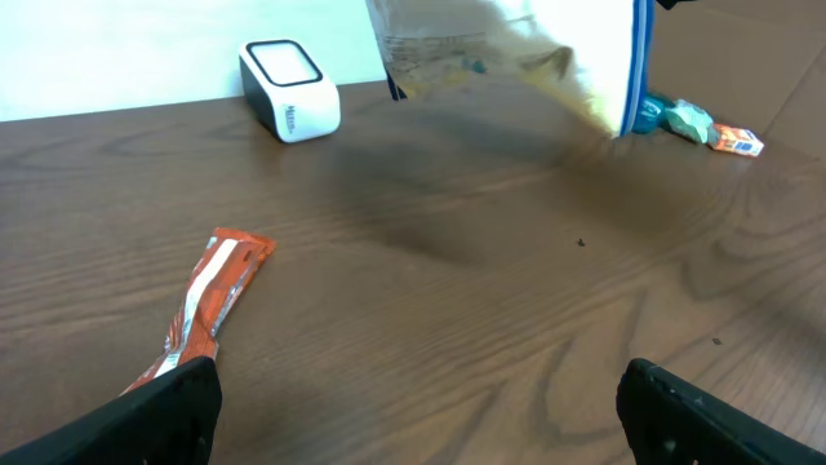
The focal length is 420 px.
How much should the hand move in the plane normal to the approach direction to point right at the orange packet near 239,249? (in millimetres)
It's 151 millimetres left and 98 millimetres down.
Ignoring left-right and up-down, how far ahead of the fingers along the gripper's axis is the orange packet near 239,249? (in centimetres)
Roughly 24.4 centimetres.
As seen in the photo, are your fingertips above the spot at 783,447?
Yes.
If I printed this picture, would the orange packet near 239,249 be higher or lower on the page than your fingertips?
The orange packet near 239,249 is higher in the picture.
